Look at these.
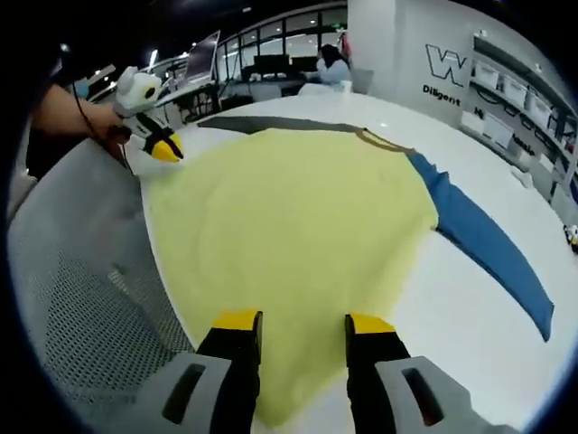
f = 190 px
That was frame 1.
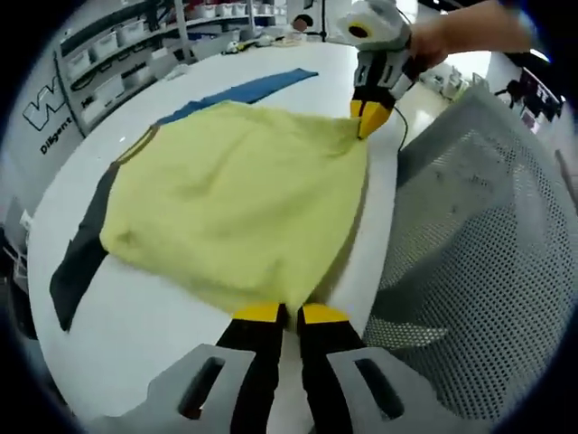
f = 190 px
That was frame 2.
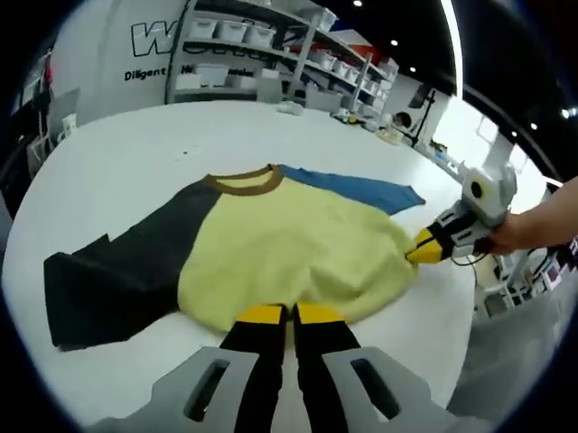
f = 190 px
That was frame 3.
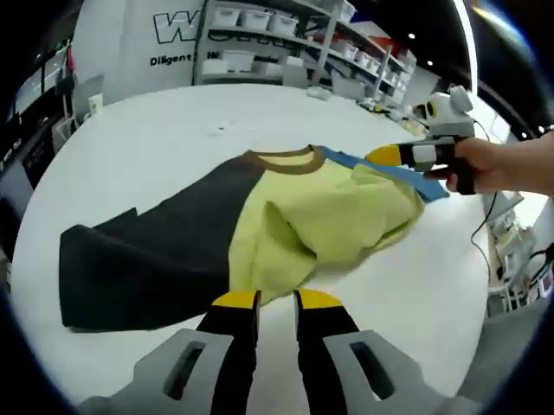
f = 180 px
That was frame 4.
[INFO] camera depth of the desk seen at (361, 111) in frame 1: 558 millimetres.
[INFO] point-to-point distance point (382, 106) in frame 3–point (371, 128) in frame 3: 4087 millimetres.
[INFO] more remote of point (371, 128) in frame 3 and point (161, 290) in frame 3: Point (371, 128) in frame 3.
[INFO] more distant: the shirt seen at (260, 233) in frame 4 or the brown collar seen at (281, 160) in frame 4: The brown collar.
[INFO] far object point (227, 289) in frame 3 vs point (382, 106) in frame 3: Point (382, 106) in frame 3.
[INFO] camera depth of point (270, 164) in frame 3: 355 millimetres.
